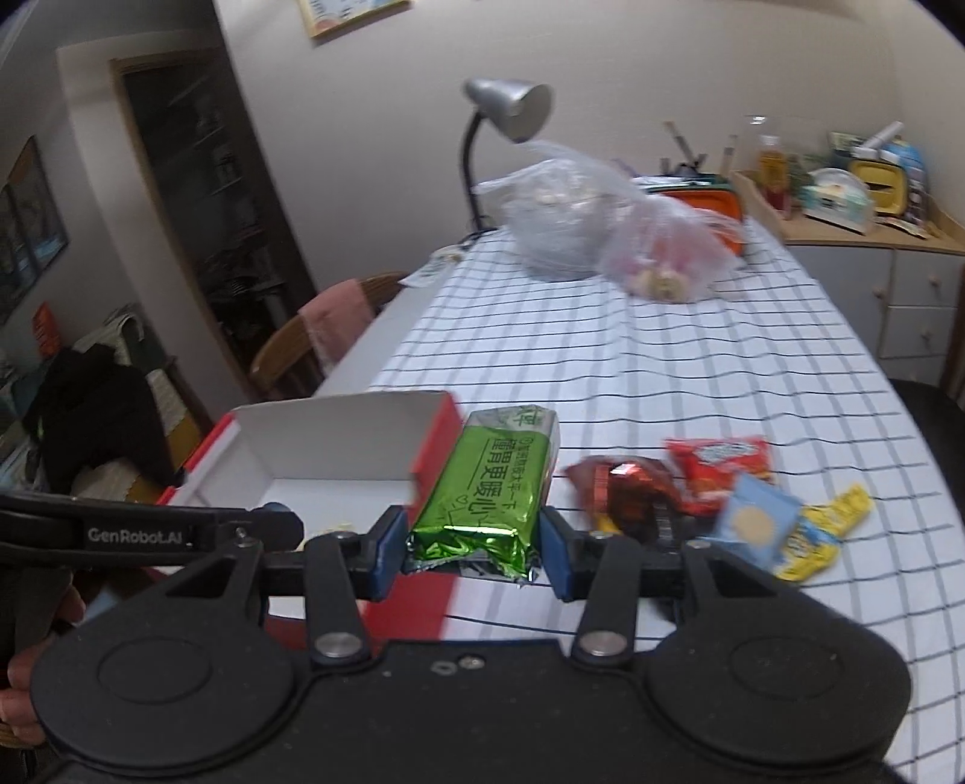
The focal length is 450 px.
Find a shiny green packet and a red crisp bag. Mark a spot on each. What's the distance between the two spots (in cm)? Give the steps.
Shiny green packet: at (480, 512), depth: about 13.3 cm
Red crisp bag: at (711, 464), depth: about 32.9 cm
Difference in the image plane: about 19.3 cm
Depth difference = 32.9 - 13.3 = 19.6 cm
Distance = sqrt(difference in the image plane^2 + depth difference^2) = sqrt(19.3^2 + 19.6^2) = 27.5 cm
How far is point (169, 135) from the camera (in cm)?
224.7
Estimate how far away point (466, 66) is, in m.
0.863
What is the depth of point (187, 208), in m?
2.716
